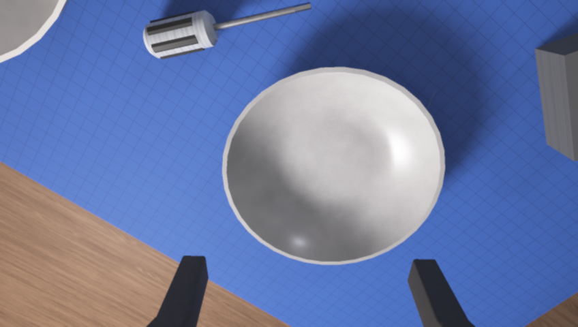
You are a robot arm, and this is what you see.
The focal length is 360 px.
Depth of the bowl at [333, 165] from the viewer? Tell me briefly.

Depth: 11 inches.

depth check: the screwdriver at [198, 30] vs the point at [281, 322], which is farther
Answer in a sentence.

The point at [281, 322] sits farther back.

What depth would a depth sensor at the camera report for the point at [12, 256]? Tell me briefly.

45 inches or so.

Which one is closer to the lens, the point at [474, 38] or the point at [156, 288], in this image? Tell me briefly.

Closer: the point at [474, 38]

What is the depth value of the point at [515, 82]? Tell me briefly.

9 inches.

